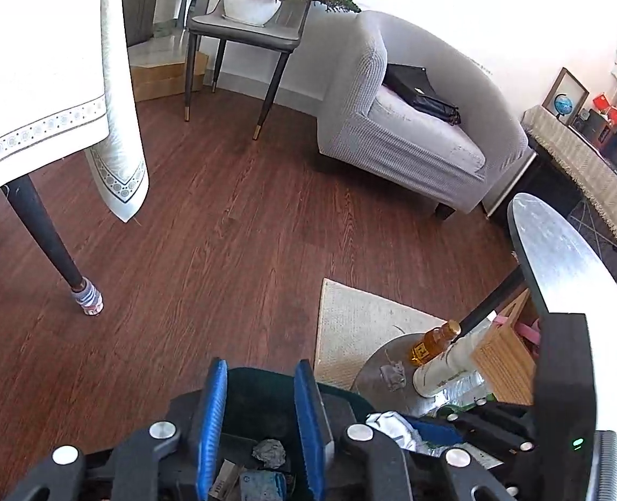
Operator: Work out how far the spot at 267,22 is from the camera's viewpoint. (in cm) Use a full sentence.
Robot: Relative to the camera, the spot at 267,22 sits at a depth of 116.9 cm.
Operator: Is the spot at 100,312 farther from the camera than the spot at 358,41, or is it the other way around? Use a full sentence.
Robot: Seen from the camera, of the spot at 100,312 and the spot at 358,41 the further one is the spot at 358,41.
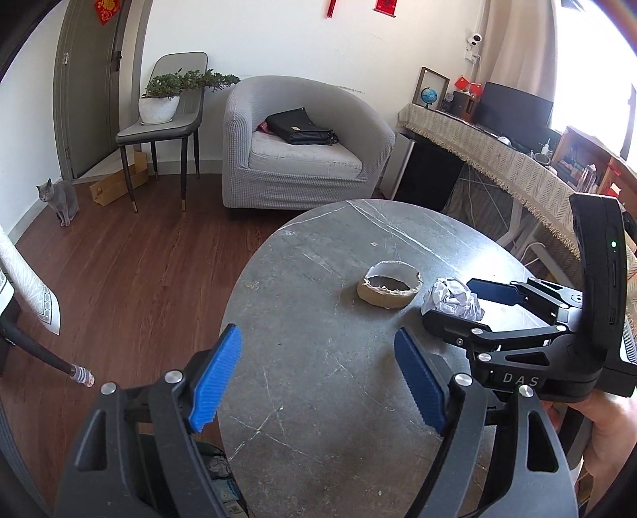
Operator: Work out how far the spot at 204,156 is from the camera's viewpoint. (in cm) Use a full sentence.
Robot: Relative to the camera, the spot at 204,156 sits at a depth of 133.6 cm.
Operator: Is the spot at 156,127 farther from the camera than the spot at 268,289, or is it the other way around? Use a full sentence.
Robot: Seen from the camera, of the spot at 156,127 and the spot at 268,289 the further one is the spot at 156,127.
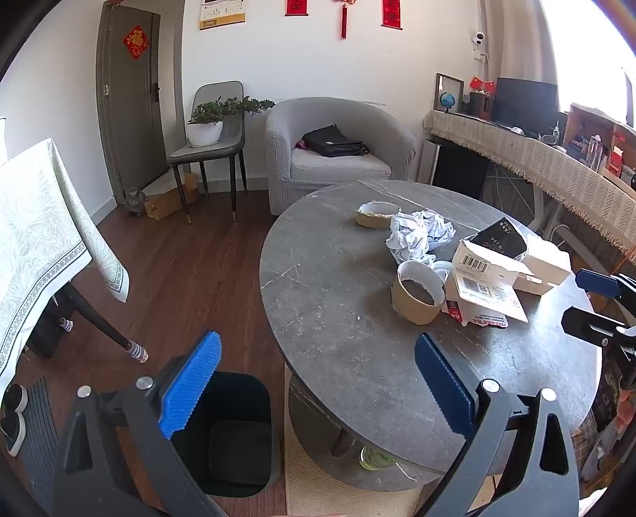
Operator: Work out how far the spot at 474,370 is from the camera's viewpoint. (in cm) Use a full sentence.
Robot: Relative to the camera, the spot at 474,370 sits at a depth of 14.2 cm.
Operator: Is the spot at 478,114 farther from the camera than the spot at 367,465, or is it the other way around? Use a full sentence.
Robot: Seen from the camera, of the spot at 478,114 and the spot at 367,465 the further one is the spot at 478,114.
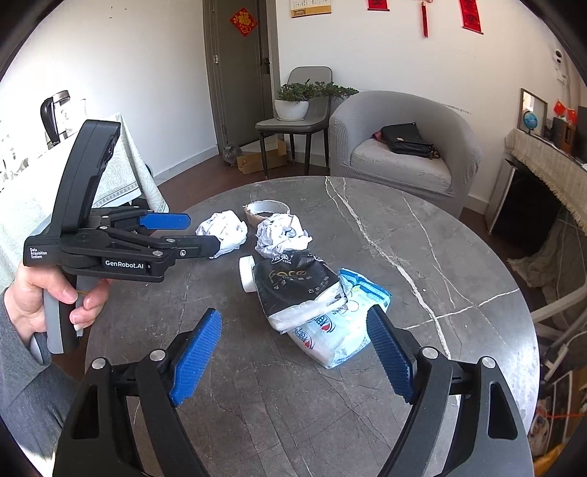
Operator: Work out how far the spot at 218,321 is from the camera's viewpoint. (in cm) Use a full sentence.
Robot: Relative to the camera, the spot at 218,321 sits at a depth of 10.8 cm.
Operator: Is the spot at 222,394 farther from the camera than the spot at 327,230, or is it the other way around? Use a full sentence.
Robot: Seen from the camera, of the spot at 222,394 and the spot at 327,230 the further one is the spot at 327,230.
